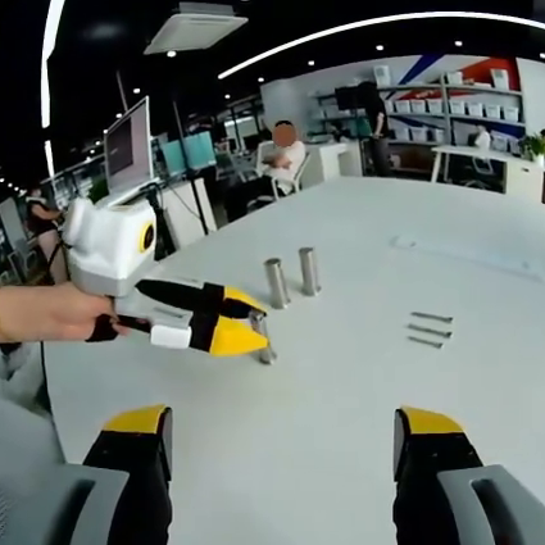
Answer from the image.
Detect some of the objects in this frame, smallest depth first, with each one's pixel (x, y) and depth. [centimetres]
1. metal cylinder: [266, 355]; 27.2 cm
2. metal cylinder: [308, 259]; 34.0 cm
3. metal cylinder: [280, 298]; 34.8 cm
4. computer monitor: [127, 145]; 66.3 cm
5. white storage bin: [457, 107]; 301.2 cm
6. white storage bin: [419, 135]; 384.3 cm

